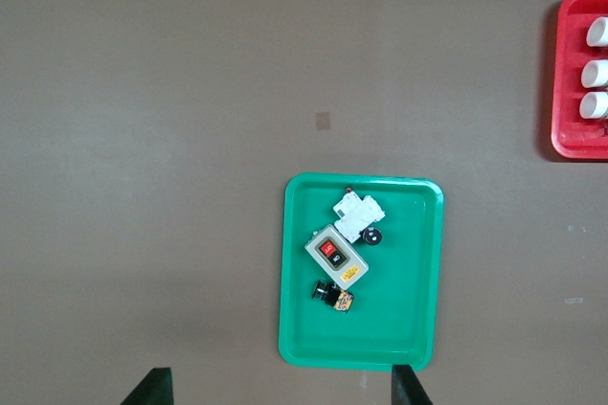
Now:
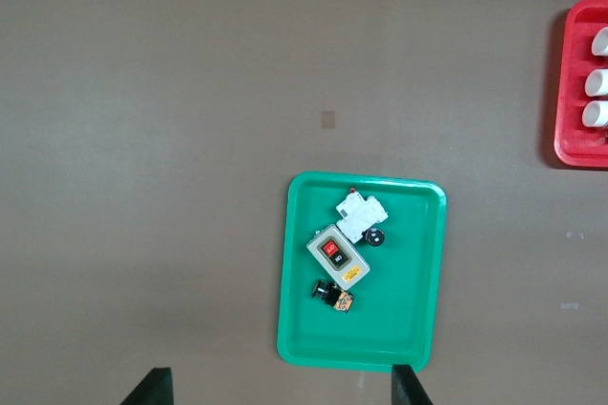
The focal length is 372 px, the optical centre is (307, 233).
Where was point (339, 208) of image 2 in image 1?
[336, 208]
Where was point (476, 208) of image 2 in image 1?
[474, 204]
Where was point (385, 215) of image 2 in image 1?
[382, 214]
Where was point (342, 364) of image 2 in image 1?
[343, 364]
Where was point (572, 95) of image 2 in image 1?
[568, 87]
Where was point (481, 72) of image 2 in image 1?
[474, 68]
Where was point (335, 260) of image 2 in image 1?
[333, 260]
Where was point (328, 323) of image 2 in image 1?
[329, 323]
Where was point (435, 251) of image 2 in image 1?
[433, 248]
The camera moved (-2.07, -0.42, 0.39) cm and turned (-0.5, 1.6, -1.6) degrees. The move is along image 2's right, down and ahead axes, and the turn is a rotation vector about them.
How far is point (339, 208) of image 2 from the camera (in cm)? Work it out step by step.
Match in image 1: (336, 208)
Lens distortion: small
Corrected for the turn = (336, 208) rotated by (0.5, -1.6, 1.6) degrees = (326, 205)
Shift in x = 326 - 339 = -13 px
Pixels from centre = 326 - 307 = 19 px
Depth = (focal length × move right - pixels from centre × move ahead) / shift = (372 × (-2.07) - 19 × 0.39) / (-13) = (-770.04 - 7.41) / (-13) = -777.45 / (-13) = 59.8 cm
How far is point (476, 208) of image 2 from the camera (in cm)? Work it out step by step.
Match in image 1: (474, 204)
Lens distortion: small
Corrected for the turn = (474, 204) rotated by (0.5, -1.6, 1.6) degrees = (463, 206)
Shift in x = 463 - 476 = -13 px
Pixels from centre = 463 - 307 = 156 px
Depth = (focal length × move right - pixels from centre × move ahead) / shift = (372 × (-2.07) - 156 × 0.39) / (-13) = (-770.04 - 60.84) / (-13) = -830.88 / (-13) = 63.9 cm
